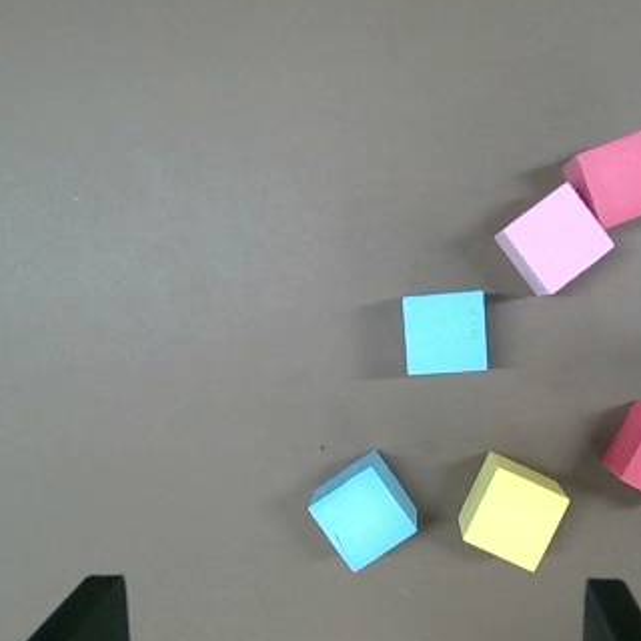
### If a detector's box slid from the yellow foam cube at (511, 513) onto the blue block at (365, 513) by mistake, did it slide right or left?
left

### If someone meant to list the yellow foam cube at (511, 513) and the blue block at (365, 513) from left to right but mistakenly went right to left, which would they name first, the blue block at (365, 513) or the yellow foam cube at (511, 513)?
the yellow foam cube

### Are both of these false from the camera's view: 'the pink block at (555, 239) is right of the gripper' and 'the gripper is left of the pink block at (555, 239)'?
no

